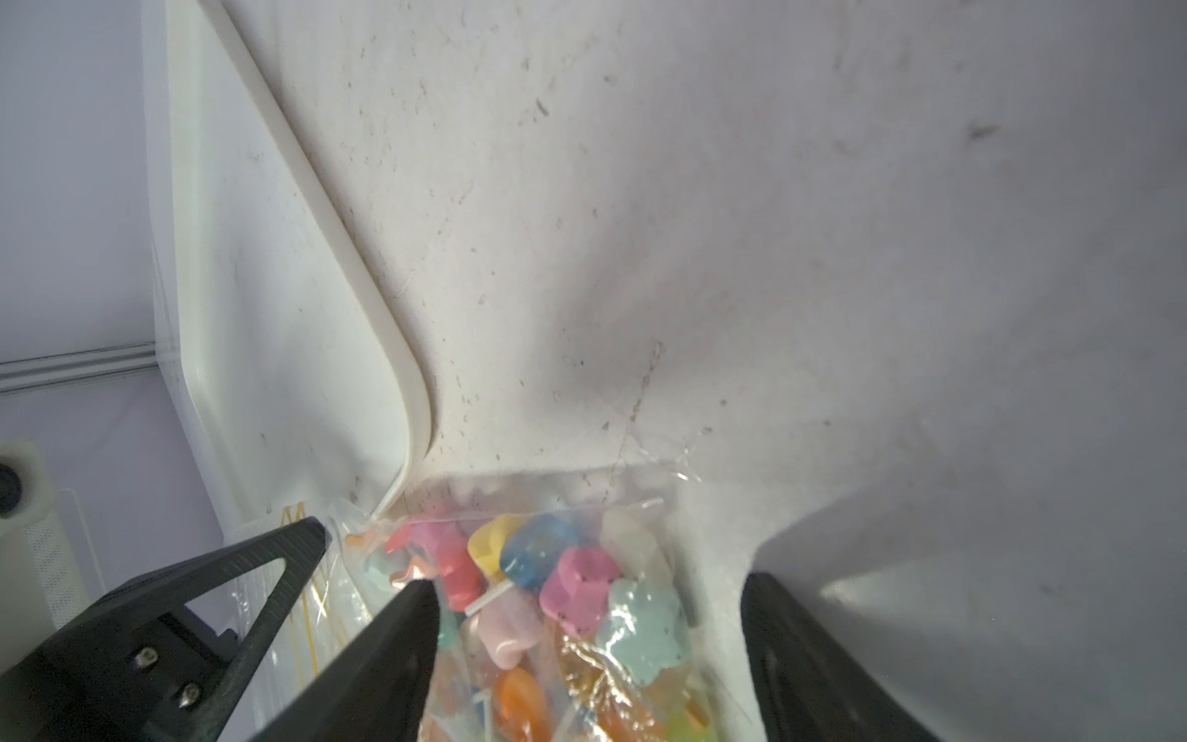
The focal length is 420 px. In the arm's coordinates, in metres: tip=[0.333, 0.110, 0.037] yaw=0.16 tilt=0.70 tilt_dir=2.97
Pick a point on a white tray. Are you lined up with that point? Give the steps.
White tray: pixel (294, 379)
Spot straight below the gripper: (645, 544)
Offset right in the image ≈ -0.245 m
Offset up in the image ≈ -0.001 m
Image right, in the arm's axes = (cos(yaw), sin(yaw)) = (cos(0.16), sin(0.16)) = (0.987, 0.159)
Image up, in the arm's axes = (-sin(yaw), cos(yaw)) = (-0.159, 0.987)
Move = offset right × image right + offset up × image up = -0.245 × (0.987, 0.159) + (-0.001) × (-0.159, 0.987) = (-0.242, -0.040) m
New position = tip + move = (0.333, 0.110) + (-0.242, -0.040) = (0.091, 0.070) m
Distance to move = √((-0.242)² + (-0.040)²) = 0.245 m
Lined up (within 0.02 m)? 0.245 ≥ 0.02, so no
